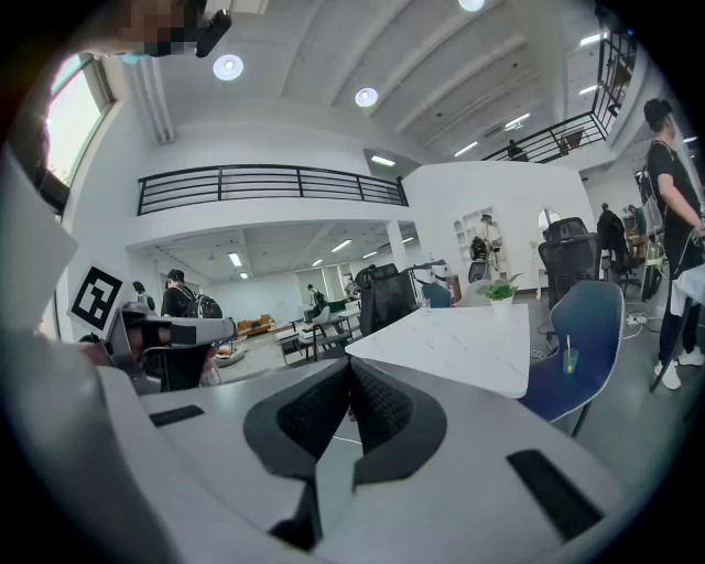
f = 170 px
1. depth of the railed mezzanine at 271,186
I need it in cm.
268 cm
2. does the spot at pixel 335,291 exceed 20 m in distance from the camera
no
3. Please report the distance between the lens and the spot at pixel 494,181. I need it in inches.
93 in
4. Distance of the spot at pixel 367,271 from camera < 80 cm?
no
